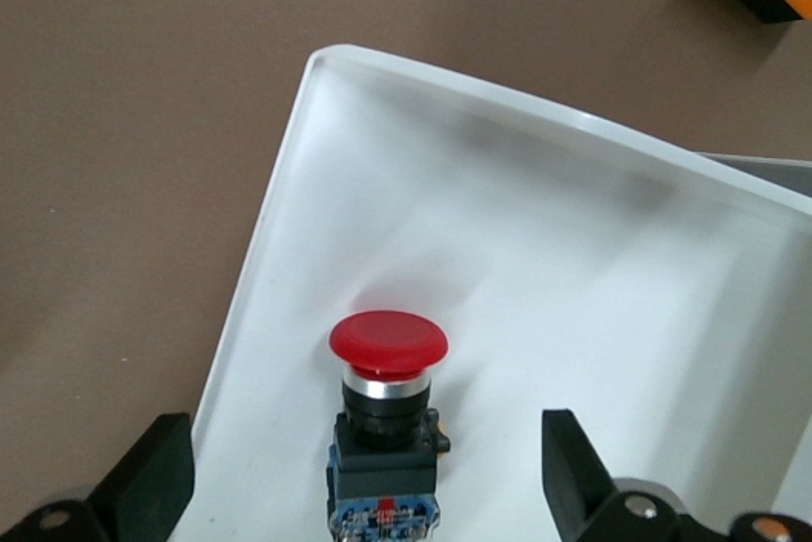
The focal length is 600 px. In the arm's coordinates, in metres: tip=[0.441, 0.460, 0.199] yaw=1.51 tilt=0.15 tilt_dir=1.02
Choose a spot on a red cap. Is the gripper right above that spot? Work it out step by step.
Red cap: pixel (390, 344)
Going straight down, the gripper lands at: (361, 384)
Offset right in the image ≈ 0.010 m
Offset up in the image ≈ 0.011 m
Image right, in the arm's axes = (cos(yaw), sin(yaw)) = (cos(1.51), sin(1.51)) = (0.061, 0.998)
Image up, in the arm's axes = (-sin(yaw), cos(yaw)) = (-0.998, 0.061)
Move = offset right × image right + offset up × image up = 0.010 × (0.061, 0.998) + 0.011 × (-0.998, 0.061) = (-0.010, 0.011) m
Target = tip + move = (0.441, 0.460) + (-0.010, 0.011) = (0.431, 0.471) m
Length of the move = √((-0.010)² + 0.011²) = 0.015 m
Lined up (within 0.02 m)? 0.015 < 0.02, so yes
